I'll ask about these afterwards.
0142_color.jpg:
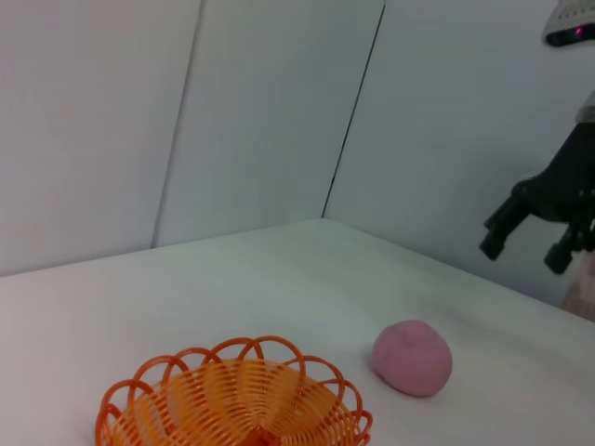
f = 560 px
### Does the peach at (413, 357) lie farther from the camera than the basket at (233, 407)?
Yes

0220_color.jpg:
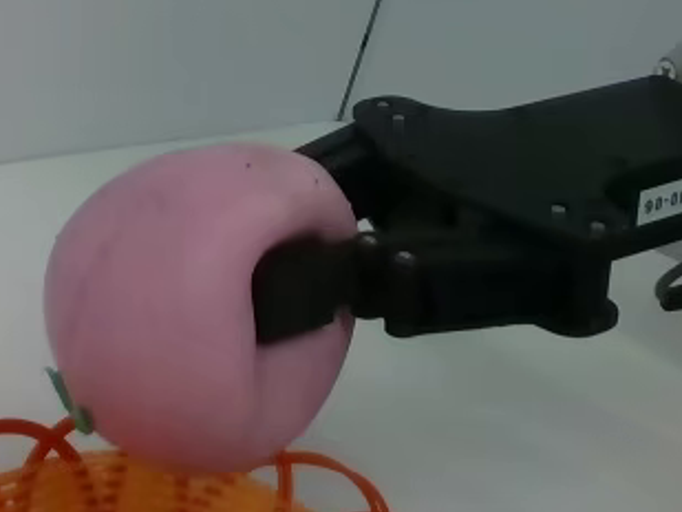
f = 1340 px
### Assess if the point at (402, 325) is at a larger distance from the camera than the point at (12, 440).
No

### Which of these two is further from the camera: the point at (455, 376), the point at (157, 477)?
point at (455, 376)

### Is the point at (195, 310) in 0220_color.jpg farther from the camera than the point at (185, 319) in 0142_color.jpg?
No

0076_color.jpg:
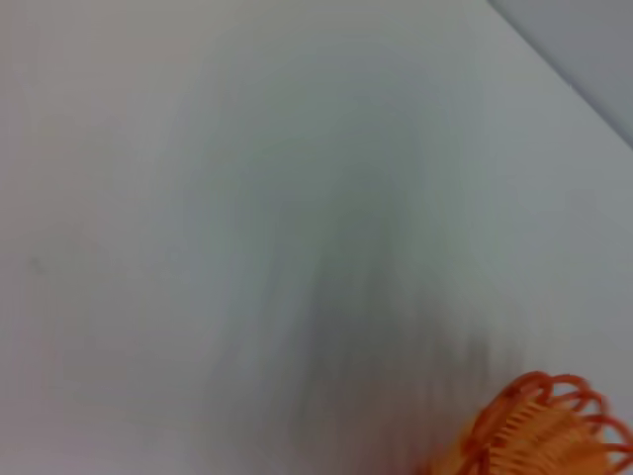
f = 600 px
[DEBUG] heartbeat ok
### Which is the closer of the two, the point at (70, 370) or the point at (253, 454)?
point at (70, 370)

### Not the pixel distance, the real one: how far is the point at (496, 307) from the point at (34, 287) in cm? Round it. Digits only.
22

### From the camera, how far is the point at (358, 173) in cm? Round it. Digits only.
25

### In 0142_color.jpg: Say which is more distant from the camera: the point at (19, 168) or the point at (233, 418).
point at (19, 168)

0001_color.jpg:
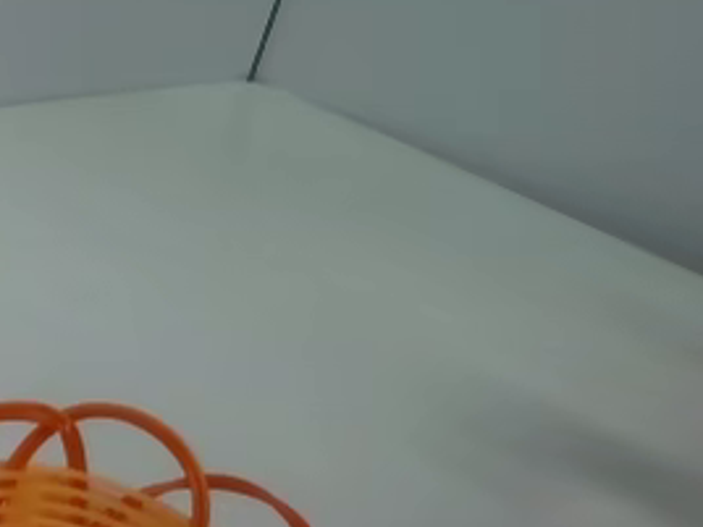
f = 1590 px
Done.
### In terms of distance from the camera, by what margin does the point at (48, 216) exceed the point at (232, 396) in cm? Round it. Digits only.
9

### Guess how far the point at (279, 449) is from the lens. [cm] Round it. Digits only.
49

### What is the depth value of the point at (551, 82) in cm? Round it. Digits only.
88

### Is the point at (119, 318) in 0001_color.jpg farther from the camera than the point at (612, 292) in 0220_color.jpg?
No

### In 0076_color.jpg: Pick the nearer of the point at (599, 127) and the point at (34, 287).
point at (34, 287)

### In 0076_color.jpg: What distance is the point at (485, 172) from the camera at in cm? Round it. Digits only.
32

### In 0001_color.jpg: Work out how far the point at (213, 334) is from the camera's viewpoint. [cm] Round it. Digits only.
55

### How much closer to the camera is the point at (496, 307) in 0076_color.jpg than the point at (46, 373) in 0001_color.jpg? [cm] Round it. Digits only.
17

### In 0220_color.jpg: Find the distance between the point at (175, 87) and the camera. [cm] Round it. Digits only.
73

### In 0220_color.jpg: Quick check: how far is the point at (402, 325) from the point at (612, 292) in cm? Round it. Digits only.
47

